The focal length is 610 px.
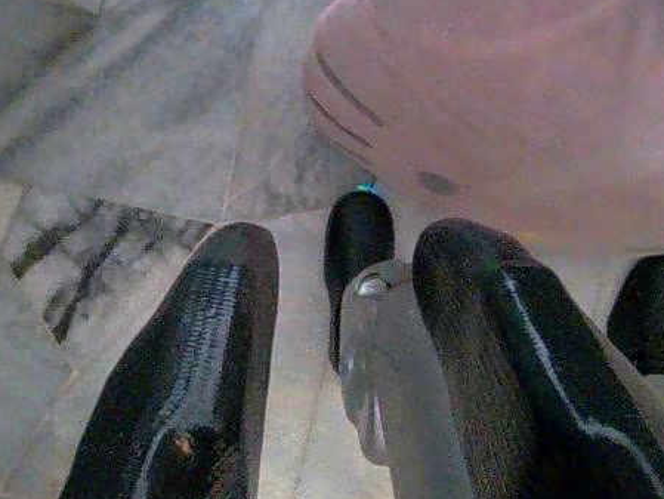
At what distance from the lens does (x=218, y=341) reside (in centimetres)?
6.6

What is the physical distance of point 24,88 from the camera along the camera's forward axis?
0.62 metres

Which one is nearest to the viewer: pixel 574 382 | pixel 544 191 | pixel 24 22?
pixel 574 382

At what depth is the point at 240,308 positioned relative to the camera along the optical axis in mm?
70

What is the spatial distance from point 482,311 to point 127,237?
620 millimetres

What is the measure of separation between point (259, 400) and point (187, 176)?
0.59 metres

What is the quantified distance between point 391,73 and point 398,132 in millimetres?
58

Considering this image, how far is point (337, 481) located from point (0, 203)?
48.4cm

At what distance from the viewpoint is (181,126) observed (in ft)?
2.06

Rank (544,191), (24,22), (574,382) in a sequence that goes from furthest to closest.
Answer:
(24,22) > (544,191) > (574,382)

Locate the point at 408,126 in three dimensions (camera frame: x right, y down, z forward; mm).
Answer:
(52, -84, 401)

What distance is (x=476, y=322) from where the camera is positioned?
7.6 centimetres

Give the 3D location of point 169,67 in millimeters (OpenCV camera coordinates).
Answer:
(-172, -194, 615)

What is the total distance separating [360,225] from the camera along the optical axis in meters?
0.60

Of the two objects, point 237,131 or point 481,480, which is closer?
point 481,480

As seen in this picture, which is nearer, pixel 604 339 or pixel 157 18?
pixel 604 339

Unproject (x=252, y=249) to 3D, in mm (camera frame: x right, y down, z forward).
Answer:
(-11, 0, 84)

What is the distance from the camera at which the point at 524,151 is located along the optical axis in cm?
36.5

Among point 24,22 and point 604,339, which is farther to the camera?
point 24,22

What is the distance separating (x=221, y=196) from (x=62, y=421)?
0.31 meters

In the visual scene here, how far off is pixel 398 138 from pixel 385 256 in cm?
19.1

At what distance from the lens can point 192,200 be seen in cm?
64.1

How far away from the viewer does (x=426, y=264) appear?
10.1 cm
